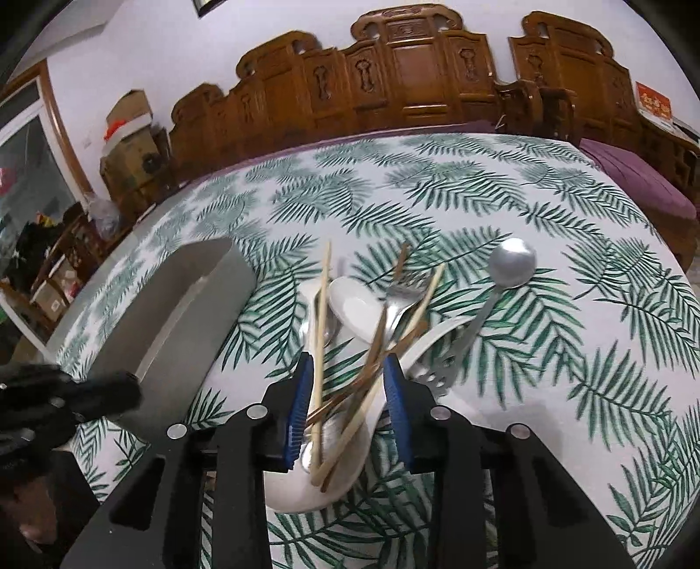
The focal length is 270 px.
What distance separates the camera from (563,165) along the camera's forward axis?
1.044 ft

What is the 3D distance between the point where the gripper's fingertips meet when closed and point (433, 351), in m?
0.071

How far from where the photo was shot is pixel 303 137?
121.1 cm

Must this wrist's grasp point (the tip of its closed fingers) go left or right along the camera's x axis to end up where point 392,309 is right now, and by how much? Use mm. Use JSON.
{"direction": "right", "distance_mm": 30}

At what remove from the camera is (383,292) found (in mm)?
222

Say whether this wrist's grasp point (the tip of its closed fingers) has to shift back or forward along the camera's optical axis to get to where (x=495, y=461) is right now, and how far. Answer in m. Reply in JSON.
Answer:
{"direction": "back", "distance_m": 0.069}

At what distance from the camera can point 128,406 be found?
3.69 inches

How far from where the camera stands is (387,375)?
0.356 feet

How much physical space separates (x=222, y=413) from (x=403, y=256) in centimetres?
20.2

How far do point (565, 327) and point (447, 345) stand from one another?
0.313 ft

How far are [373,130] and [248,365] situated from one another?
1.223 m

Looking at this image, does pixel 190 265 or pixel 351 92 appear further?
pixel 351 92

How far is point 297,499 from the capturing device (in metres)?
0.115

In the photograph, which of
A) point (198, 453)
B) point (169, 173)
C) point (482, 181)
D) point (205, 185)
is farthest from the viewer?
point (169, 173)

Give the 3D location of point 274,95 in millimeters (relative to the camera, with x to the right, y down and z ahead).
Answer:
(-395, -1075, 1115)

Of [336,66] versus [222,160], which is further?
[222,160]

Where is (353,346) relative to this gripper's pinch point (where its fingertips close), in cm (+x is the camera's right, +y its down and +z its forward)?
(0.2, 0.1, 6.3)

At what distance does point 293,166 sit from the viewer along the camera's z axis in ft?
1.835

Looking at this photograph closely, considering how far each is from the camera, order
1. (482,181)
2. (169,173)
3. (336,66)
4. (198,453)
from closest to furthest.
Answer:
1. (198,453)
2. (482,181)
3. (336,66)
4. (169,173)

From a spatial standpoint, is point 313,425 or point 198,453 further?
point 313,425

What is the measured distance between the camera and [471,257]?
0.735 ft

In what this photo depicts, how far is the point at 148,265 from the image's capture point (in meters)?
0.434

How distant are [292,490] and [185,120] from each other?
83.52 inches

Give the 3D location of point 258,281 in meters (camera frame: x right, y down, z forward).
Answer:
(-0.097, -0.015, 0.278)

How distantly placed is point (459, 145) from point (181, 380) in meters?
0.565

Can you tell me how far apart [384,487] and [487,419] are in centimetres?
7.1

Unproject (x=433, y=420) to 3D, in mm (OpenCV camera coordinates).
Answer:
(26, 39, 74)
